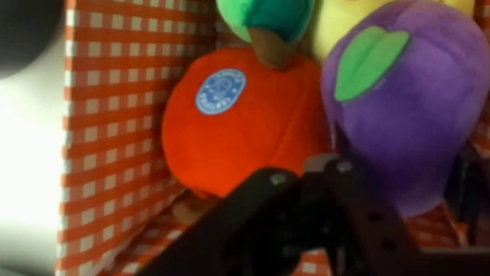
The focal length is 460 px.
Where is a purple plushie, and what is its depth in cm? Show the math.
Location: (409, 63)
Endpoints: (351, 150), (487, 44)
Apparent span = sqrt((487 - 351)^2 + (150 - 44)^2) = 172 px
Physical span ≈ 5.5 cm
Distance from the camera = focal length * physical span / apparent span = 460 * 5.5 / 172 = 14.7 cm
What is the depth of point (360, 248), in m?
0.088
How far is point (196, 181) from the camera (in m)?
0.187
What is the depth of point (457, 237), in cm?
23.1
